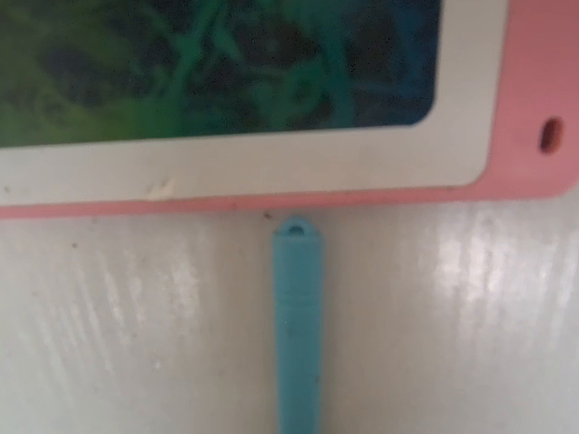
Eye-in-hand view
What is the distance between the point at (561, 265) and the blue stylus at (299, 345), measured point to point in inches? A rough figure will do.
About 2 inches, straight-line.
For this image, determine the depth of the blue stylus at (299, 345). Measure in inches. A rough figure will do.
That's 3 inches.
i need the depth for the point at (561, 265)
Measure in inches. A rough figure will do.
Roughly 3 inches.
Give the depth of the point at (29, 290) relative to the camera. Measure in inches. A rough figure will do.
3 inches, roughly.
